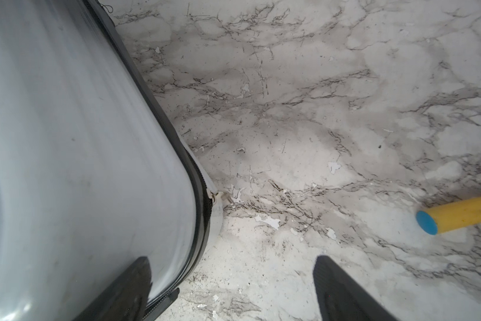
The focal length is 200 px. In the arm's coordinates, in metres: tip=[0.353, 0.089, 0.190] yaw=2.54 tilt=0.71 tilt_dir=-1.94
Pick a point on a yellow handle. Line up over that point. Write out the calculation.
Yellow handle: at (452, 216)
Going straight down, the gripper lands at: (252, 228)
Gap right in the picture ≈ 0.214 m
Gap up in the picture ≈ 0.019 m
Picture right, in the arm's axes = (cos(yaw), sin(yaw)) = (cos(2.54), sin(2.54)) = (-0.824, 0.566)
Picture up, in the arm's axes = (-sin(yaw), cos(yaw)) = (-0.566, -0.824)
Move = gap right × picture right + gap up × picture up = 0.214 × (-0.824, 0.566) + 0.019 × (-0.566, -0.824) = (-0.187, 0.105) m
New position = tip + move = (0.353, 0.089) + (-0.187, 0.105) = (0.166, 0.194) m
Length of the move = √((-0.187)² + 0.105²) = 0.214 m
Lined up before the move (within 0.02 m)? 0.214 ≥ 0.02, so no
